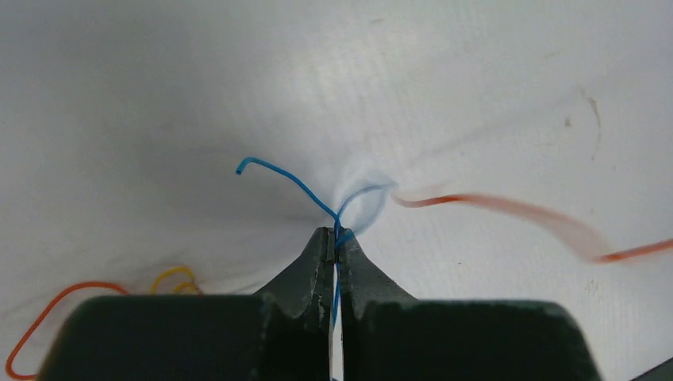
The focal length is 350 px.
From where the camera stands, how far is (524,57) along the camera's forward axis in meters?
0.153

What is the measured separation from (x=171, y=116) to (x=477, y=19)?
0.129 meters

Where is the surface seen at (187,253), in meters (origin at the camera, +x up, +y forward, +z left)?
(-0.026, 0.148, 0.067)

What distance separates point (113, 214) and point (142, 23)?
0.239ft

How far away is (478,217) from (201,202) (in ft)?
0.438

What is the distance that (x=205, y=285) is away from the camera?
155 millimetres

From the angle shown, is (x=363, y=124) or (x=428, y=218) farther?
(x=428, y=218)

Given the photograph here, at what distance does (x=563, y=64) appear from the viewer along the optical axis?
15.9 centimetres

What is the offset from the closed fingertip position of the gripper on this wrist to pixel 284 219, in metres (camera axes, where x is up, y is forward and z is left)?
(0.007, 0.004, 0.024)

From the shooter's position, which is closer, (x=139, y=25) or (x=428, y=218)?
(x=139, y=25)

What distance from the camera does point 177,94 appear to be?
0.416 feet

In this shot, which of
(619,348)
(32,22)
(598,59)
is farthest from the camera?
(619,348)

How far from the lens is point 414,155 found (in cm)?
15.7

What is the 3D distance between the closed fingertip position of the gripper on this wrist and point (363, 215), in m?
0.019

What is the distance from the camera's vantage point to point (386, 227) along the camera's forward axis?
0.167 m

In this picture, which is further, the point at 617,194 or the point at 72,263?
the point at 617,194

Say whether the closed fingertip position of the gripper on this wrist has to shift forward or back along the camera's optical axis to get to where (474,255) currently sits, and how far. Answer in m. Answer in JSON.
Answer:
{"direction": "forward", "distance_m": 0.036}

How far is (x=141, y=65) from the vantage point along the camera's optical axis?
4.77 inches

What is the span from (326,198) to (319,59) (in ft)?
0.189

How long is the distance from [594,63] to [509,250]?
101 millimetres

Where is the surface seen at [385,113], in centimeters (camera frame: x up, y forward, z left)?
(3.5, 14.7, -1.9)

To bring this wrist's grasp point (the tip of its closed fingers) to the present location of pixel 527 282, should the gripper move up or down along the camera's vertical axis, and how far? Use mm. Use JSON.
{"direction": "down", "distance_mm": 34}

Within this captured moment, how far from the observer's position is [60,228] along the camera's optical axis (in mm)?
133

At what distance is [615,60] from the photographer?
164 millimetres

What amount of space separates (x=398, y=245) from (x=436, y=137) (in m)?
0.056

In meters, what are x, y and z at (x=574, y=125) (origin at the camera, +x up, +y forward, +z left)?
(0.034, 0.171, -0.117)

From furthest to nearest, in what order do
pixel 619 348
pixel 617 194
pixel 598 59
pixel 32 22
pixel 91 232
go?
1. pixel 619 348
2. pixel 617 194
3. pixel 598 59
4. pixel 91 232
5. pixel 32 22
